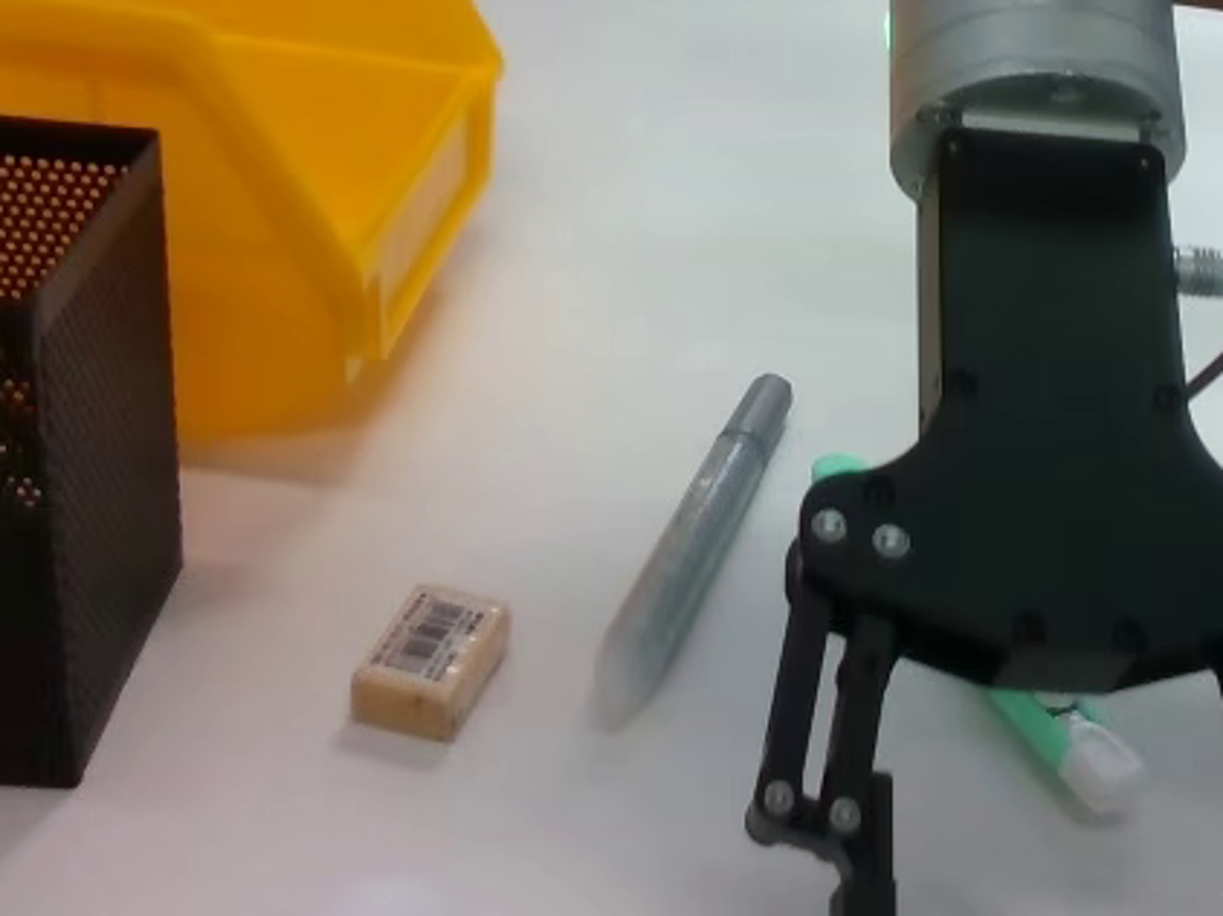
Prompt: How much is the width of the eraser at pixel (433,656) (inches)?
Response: 0.9

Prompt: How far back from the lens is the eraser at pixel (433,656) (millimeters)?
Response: 373

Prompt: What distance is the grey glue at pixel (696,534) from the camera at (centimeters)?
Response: 42.1

